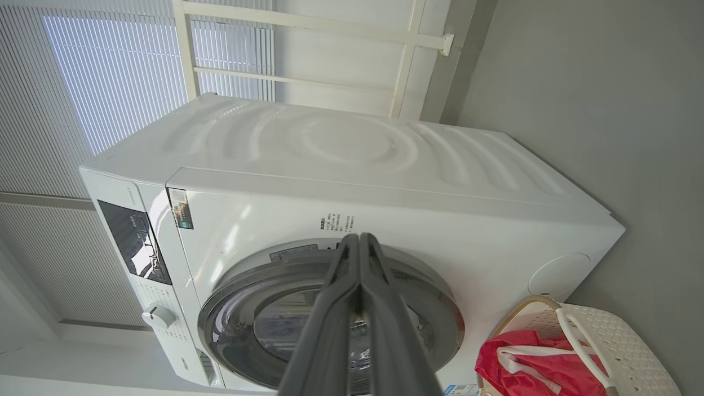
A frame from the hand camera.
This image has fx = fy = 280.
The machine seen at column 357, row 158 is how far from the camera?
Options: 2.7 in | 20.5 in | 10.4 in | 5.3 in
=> 20.5 in
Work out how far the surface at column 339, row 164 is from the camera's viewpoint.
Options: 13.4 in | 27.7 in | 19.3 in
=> 19.3 in
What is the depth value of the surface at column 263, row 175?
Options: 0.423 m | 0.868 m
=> 0.423 m
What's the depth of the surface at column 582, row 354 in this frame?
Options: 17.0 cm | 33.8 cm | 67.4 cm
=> 33.8 cm
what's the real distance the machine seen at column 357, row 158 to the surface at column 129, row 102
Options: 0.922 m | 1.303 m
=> 1.303 m
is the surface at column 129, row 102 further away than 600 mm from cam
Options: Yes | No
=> Yes
